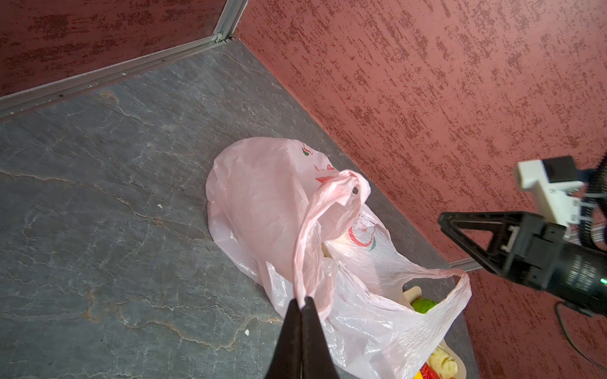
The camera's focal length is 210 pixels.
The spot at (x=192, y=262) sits 27.1 cm from the camera.
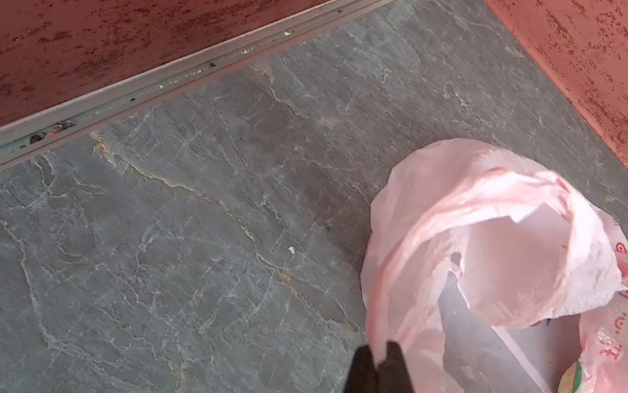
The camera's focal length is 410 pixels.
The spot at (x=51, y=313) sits 29.0 cm from the camera.
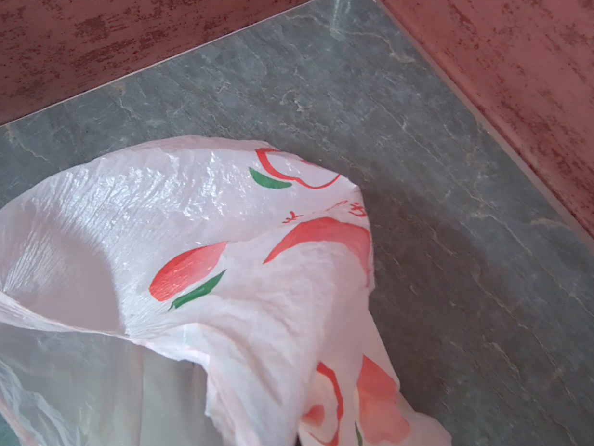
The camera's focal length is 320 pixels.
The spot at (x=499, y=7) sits 41.4 cm from the camera.
